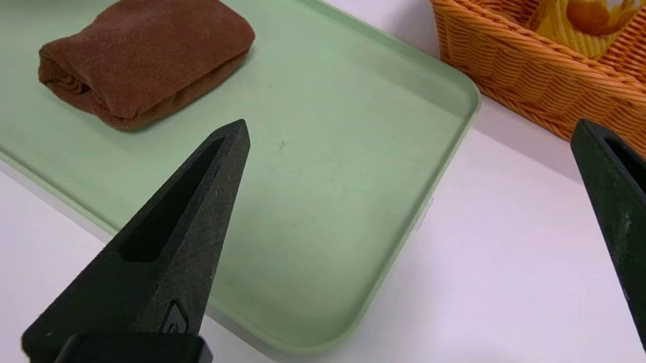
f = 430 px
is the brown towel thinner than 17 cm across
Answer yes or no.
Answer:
Yes.
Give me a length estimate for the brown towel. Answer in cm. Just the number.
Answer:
12.7
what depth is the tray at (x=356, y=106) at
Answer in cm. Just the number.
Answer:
34.0
